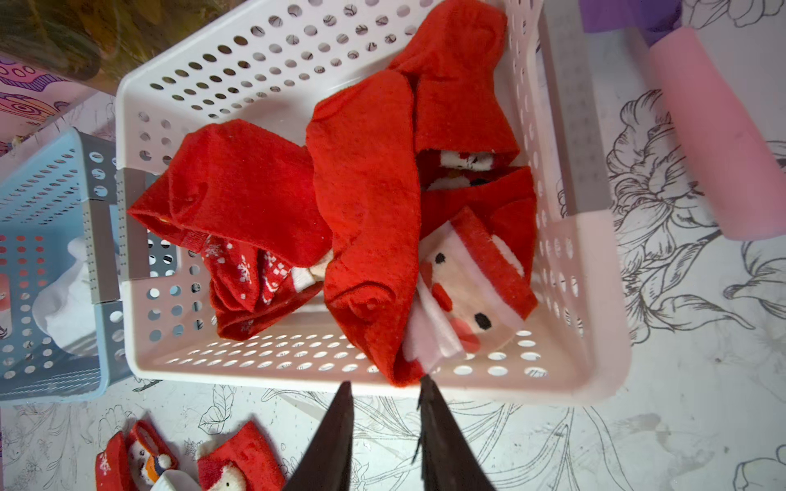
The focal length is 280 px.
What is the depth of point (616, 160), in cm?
16.5
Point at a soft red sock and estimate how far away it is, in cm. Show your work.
Location: (358, 131)
Endpoints: (356, 84), (379, 369)
Span in pixels = √((379 - 356)² + (369 - 84)²) = 286 px
Physical span ≈ 15.9 cm
Distance = focal length · physical span / span in pixels = 280 · 15.9 / 286 = 15.6 cm
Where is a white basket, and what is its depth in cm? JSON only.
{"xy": [326, 43], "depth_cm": 19.3}
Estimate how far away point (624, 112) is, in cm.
16.4
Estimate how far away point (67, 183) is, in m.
0.304
